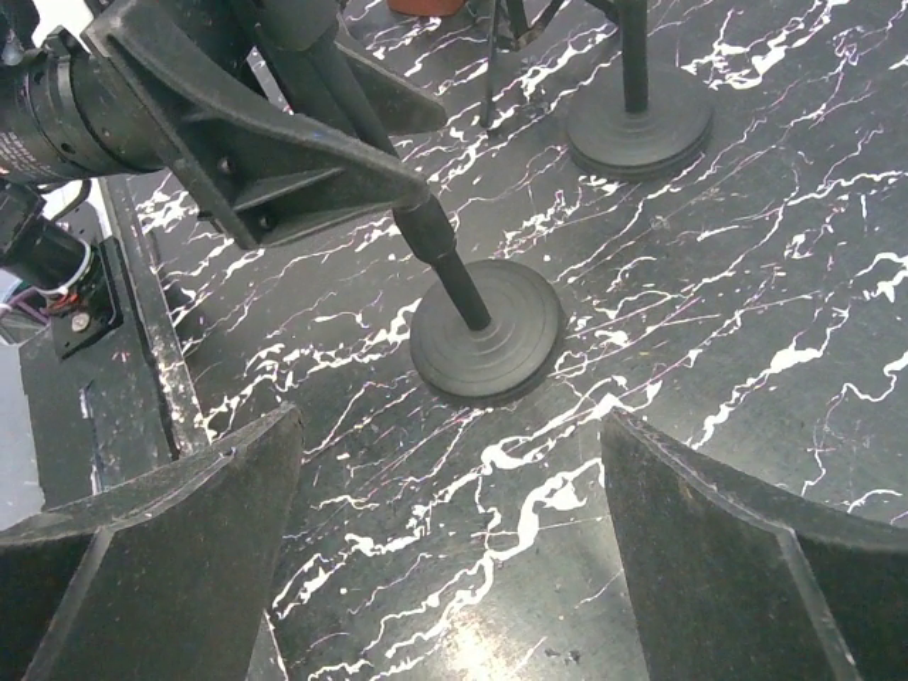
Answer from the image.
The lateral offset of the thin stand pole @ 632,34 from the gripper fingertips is 116 mm right.
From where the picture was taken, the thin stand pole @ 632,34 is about 358 mm away.
